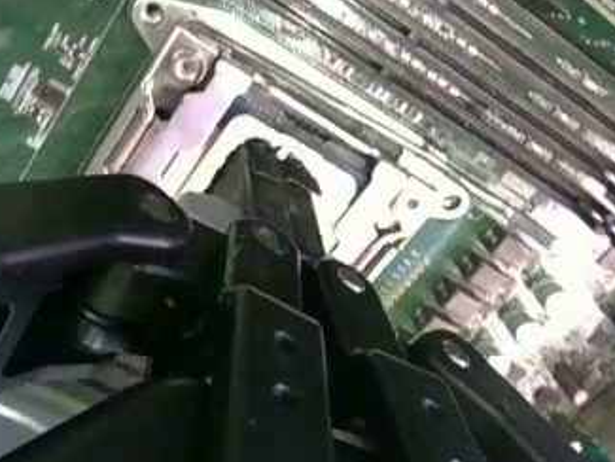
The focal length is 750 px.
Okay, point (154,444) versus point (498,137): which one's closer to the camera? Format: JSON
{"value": "point (154,444)"}
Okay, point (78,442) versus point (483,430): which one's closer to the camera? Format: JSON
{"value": "point (78,442)"}
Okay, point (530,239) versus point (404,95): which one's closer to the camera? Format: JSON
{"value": "point (404,95)"}
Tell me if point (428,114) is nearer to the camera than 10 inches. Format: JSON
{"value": true}
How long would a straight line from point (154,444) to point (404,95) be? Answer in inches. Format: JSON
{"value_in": 5.3}
